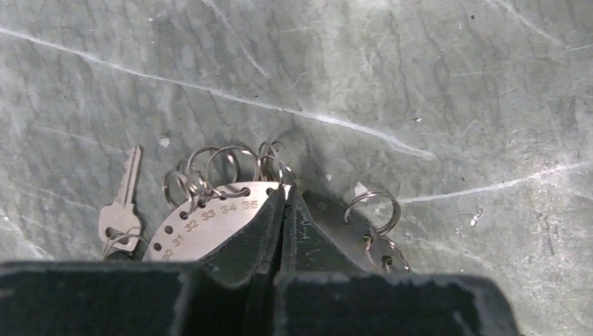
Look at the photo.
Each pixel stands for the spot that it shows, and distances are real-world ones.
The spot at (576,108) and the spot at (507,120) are 2.4 centimetres apart.
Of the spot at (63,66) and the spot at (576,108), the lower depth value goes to the spot at (576,108).
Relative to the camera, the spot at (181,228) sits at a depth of 18.0 centimetres.
